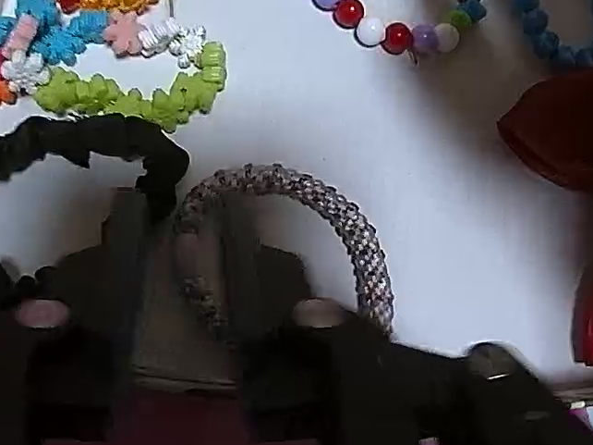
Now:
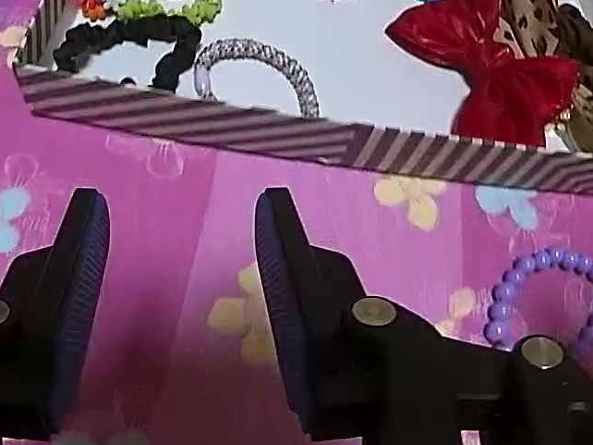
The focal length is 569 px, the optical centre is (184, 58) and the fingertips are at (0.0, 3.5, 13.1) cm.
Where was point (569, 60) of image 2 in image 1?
out of view
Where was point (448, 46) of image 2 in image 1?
[590, 165]
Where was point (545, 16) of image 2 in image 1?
out of view
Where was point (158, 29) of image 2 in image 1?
[107, 138]
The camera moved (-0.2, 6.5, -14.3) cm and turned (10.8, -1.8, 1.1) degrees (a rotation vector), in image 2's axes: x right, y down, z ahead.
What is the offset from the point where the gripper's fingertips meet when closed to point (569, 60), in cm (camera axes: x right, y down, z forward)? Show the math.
In image 1: out of view, so can't triangulate
Estimated depth ≈ 24.9 cm
Right of the camera ≈ 20.2 cm
Down from the camera ≈ 0.1 cm
From the fingertips = (right, down, depth) − fingertips = (20.2, 0.1, 24.9) − (0.0, 3.5, 13.1) = (20.2, -3.4, 11.8) cm
Would the fingertips close on that exact spot? no
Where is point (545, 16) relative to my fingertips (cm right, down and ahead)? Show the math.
In image 1: out of view, so can't triangulate
Estimated depth ≈ 25.9 cm
Right of the camera ≈ 19.2 cm
Down from the camera ≈ -2.3 cm
From the fingertips = (right, down, depth) − fingertips = (19.2, -2.3, 25.9) − (0.0, 3.5, 13.1) = (19.2, -5.8, 12.8) cm
Would the fingertips close on that exact spot? no
